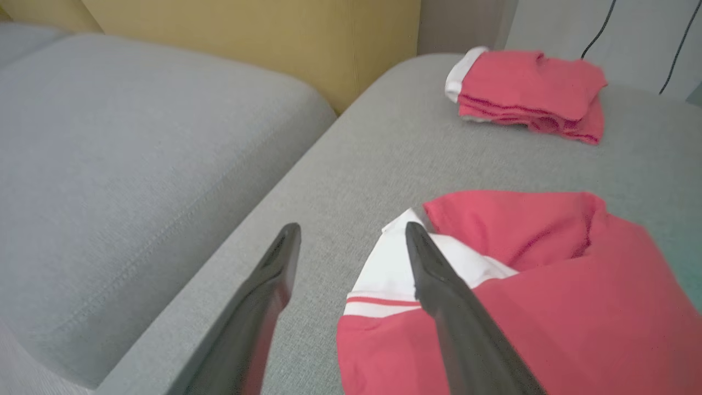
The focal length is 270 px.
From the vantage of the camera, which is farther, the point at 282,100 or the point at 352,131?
the point at 282,100

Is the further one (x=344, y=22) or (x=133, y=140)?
(x=344, y=22)

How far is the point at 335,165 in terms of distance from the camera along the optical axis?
0.971 feet

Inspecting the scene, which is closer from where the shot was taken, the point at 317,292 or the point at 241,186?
the point at 317,292

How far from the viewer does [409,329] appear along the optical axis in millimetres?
145

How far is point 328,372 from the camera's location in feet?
0.586

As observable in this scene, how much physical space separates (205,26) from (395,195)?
0.645 meters

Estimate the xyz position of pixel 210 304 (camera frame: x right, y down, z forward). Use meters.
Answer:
(-0.121, 0.083, 0.229)

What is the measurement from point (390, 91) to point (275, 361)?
1.128 ft

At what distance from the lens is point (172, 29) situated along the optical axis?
26.16 inches

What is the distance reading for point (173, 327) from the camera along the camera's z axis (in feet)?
0.738

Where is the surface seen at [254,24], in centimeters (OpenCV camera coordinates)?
(-19.0, -36.6, 52.0)

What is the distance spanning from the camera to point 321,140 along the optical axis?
33.0 centimetres

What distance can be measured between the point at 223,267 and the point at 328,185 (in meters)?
0.130

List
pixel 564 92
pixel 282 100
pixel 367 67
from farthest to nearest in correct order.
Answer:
pixel 367 67, pixel 282 100, pixel 564 92

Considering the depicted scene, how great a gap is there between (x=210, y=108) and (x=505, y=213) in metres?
0.438

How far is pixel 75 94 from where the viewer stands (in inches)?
19.70

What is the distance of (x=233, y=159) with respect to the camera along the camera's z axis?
387 mm

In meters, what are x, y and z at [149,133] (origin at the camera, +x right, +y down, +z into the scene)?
(-0.304, -0.115, 0.397)

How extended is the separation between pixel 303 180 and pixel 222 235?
0.570 ft

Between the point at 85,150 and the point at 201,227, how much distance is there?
232 mm

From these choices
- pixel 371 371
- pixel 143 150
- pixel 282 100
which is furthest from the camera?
pixel 282 100

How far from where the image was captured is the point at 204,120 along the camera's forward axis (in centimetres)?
40.6
